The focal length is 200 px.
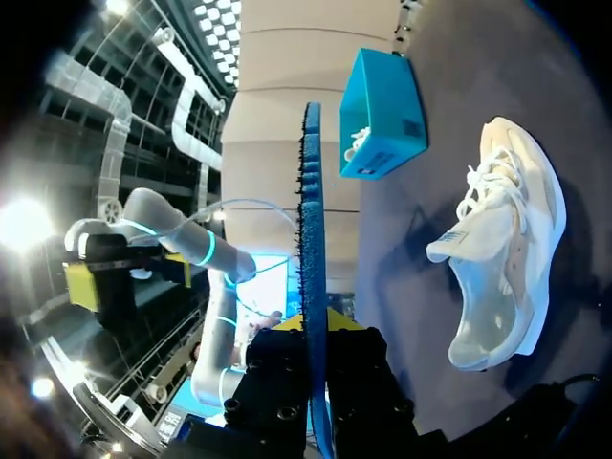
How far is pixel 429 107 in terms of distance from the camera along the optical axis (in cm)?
33.2

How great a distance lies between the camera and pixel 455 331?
0.27 m

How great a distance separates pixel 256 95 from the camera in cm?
175.5

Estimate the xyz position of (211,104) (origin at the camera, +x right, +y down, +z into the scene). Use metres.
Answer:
(-3.874, -4.716, 5.368)

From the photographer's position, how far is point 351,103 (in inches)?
25.13

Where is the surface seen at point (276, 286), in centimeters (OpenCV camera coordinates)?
(-41.3, 49.4, 188.7)

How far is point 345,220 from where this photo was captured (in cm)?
201.3

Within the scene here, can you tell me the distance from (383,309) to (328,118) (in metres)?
1.82

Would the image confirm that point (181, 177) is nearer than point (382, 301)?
No

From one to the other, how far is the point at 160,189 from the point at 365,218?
21.743 ft

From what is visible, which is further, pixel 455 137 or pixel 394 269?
pixel 394 269

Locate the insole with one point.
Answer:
(312,240)

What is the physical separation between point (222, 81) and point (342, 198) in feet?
23.23

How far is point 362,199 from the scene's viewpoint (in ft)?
2.93

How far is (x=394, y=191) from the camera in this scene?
56.6 cm

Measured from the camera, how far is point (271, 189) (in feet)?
6.16

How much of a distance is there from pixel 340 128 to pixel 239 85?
1.89 m

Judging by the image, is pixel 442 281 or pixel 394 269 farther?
pixel 394 269
